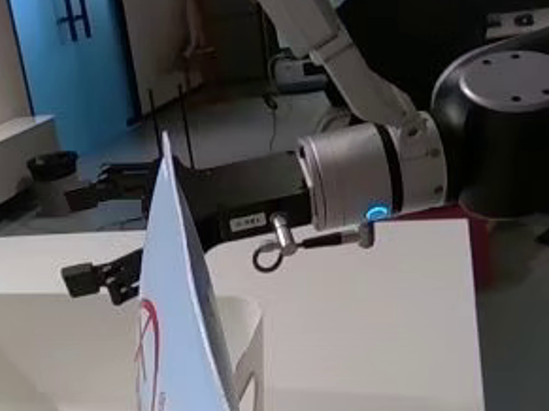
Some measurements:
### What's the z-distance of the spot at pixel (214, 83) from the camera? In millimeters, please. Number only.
5988

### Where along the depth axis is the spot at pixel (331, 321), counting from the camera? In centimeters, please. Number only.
75.1

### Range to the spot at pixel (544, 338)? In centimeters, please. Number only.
209.5

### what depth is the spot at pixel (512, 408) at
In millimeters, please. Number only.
1784

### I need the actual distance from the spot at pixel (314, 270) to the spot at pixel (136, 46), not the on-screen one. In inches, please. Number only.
186.2

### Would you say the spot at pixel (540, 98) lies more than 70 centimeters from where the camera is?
no

